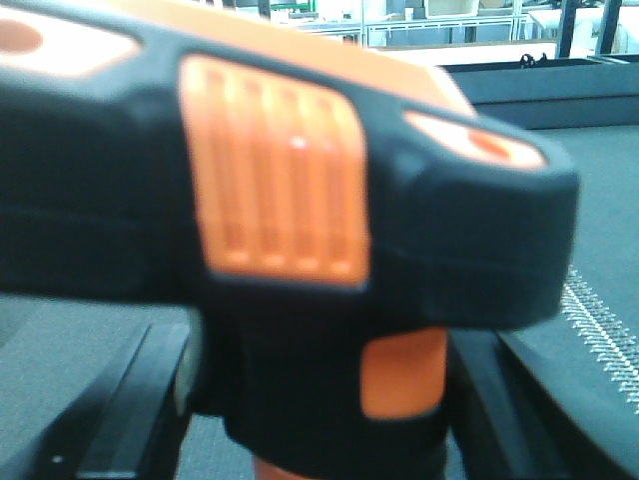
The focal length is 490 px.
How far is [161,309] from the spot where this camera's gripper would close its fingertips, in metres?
0.25

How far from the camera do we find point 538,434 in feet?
0.27

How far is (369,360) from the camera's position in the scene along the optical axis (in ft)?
0.29

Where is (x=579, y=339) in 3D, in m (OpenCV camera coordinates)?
(0.147, 0.064, 0.279)

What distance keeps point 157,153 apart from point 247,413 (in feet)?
0.18

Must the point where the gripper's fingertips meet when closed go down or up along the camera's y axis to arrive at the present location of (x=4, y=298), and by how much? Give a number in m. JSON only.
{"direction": "down", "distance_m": 0.022}

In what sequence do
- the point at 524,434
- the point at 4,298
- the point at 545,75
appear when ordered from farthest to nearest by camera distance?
the point at 545,75
the point at 4,298
the point at 524,434

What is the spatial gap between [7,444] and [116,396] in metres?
0.20

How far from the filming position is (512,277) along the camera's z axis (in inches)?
2.48

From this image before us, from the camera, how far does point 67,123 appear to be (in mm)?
46

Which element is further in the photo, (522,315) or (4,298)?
(4,298)

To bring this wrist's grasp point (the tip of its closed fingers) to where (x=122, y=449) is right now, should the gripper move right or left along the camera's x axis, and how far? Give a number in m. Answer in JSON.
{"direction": "left", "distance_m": 0.029}

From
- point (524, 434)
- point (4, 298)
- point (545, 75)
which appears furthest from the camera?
point (545, 75)

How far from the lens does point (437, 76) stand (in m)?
0.08

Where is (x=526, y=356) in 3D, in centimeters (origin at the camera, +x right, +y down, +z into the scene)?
(4.2, 2.6, 9.9)

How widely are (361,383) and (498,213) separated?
46mm

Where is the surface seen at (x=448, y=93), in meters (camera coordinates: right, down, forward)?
(0.020, -0.020, 0.077)

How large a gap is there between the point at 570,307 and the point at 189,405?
0.28 m

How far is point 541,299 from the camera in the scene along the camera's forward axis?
2.62 inches

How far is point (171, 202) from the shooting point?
0.169ft

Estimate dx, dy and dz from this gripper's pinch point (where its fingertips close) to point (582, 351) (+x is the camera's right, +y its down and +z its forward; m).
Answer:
(0.144, 0.039, 0.150)

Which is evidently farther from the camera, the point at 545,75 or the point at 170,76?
the point at 545,75

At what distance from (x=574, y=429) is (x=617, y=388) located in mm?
203

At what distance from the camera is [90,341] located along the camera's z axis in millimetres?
303

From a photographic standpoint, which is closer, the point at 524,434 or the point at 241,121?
the point at 241,121

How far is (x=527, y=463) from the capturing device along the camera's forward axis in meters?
0.09

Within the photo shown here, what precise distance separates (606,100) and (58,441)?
76.9 cm
